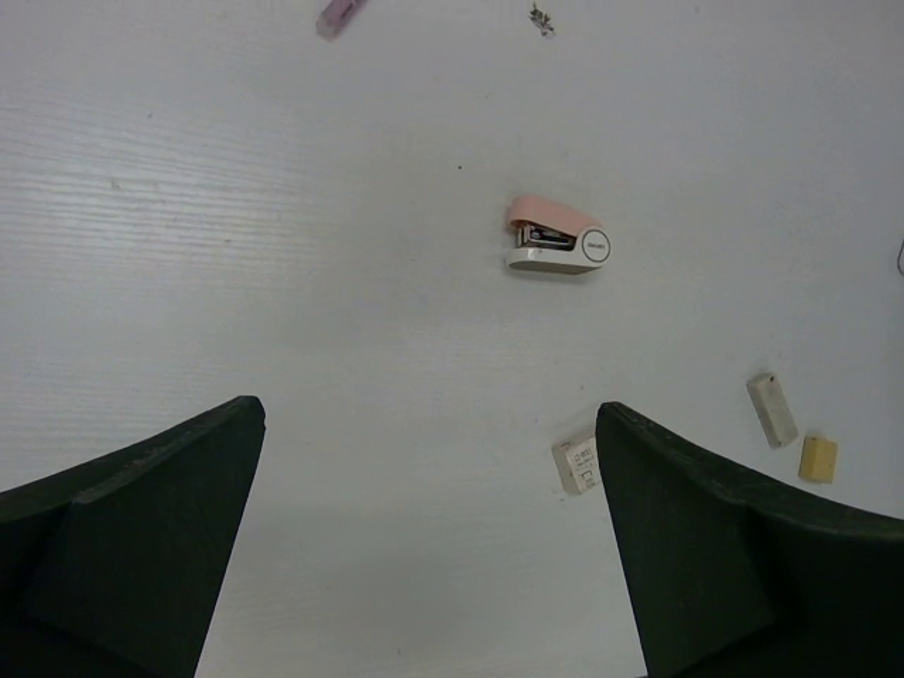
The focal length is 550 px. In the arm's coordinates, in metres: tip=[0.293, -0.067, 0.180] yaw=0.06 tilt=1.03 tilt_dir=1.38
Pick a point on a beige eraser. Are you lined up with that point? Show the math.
Beige eraser: pixel (821, 452)
Where the gripper would land if it went straight down: (324, 404)
Gap right in the picture ~ 0.376 m
Gap up in the picture ~ -0.040 m
Picture right, in the arm's axes = (cos(yaw), sin(yaw)) = (cos(0.06), sin(0.06)) = (0.998, 0.060)
Picture up, in the arm's axes = (-sin(yaw), cos(yaw)) = (-0.060, 0.998)
Move = gap right * picture right + gap up * picture up = 0.376 * (0.998, 0.060) + (-0.040) * (-0.060, 0.998) = (0.378, -0.017) m
Goal = tip + move = (0.293, -0.067) + (0.378, -0.017) = (0.671, -0.084) m
Length of the move = sqrt(0.378**2 + (-0.017)**2) = 0.378 m
Lined up (within 0.02 m)? 0.378 >= 0.02, so no
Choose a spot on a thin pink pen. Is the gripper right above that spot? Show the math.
Thin pink pen: pixel (328, 21)
Where the gripper would land if it went straight down: (324, 404)
Gap right in the picture ~ -0.005 m
Gap up in the picture ~ 0.218 m
Picture right, in the arm's axes = (cos(yaw), sin(yaw)) = (cos(0.06), sin(0.06)) = (0.998, 0.060)
Picture up, in the arm's axes = (-sin(yaw), cos(yaw)) = (-0.060, 0.998)
Move = gap right * picture right + gap up * picture up = -0.005 * (0.998, 0.060) + 0.218 * (-0.060, 0.998) = (-0.018, 0.217) m
Goal = tip + move = (0.293, -0.067) + (-0.018, 0.217) = (0.275, 0.150) m
Length of the move = sqrt((-0.018)**2 + 0.217**2) = 0.218 m
Lined up (within 0.02 m)? 0.218 >= 0.02, so no
